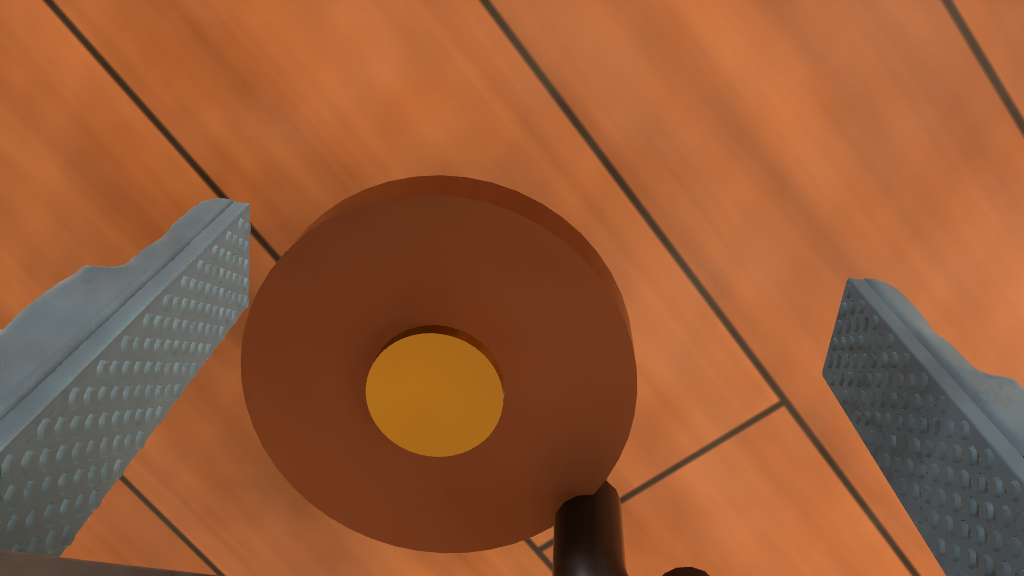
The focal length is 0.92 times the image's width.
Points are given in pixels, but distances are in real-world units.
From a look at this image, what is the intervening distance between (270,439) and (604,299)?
9.5 cm

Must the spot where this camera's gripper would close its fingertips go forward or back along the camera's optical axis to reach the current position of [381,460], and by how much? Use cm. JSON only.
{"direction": "forward", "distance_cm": 3.8}

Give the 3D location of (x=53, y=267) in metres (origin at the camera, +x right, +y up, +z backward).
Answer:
(-0.147, 0.007, -0.303)

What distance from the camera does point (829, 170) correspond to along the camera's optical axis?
10.87 inches

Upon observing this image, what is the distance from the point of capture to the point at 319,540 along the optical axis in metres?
0.335

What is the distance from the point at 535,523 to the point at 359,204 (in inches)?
3.78

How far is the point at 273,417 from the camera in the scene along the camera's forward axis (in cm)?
24.4

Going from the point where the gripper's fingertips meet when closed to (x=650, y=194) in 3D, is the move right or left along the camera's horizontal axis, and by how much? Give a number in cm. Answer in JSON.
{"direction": "right", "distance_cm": 3.4}

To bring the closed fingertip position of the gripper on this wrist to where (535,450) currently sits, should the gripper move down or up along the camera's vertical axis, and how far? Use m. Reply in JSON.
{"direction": "down", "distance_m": 0.041}

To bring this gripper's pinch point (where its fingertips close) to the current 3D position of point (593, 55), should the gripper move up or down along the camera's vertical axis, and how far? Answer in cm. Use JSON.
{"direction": "up", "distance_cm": 6.7}

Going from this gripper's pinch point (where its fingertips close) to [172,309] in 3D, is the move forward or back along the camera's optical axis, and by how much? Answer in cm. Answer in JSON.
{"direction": "back", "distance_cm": 4.8}

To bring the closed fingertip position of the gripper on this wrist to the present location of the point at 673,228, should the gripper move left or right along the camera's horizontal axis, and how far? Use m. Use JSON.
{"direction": "right", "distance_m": 0.042}

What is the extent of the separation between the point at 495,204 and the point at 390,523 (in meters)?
0.093

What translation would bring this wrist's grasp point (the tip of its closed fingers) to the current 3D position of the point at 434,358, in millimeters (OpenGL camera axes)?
(-26, -16, -21)

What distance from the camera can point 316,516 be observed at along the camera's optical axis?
1.086 ft

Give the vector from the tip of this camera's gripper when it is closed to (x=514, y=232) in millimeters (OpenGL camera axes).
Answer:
(-6, 14, -14)

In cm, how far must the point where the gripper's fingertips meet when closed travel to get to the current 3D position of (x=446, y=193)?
3.4

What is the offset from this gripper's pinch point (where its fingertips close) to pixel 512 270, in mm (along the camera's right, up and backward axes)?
(-7, 5, -17)

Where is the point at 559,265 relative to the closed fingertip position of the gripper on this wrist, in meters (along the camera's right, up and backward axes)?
(0.004, 0.006, -0.016)

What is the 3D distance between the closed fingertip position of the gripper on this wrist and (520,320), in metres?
0.023
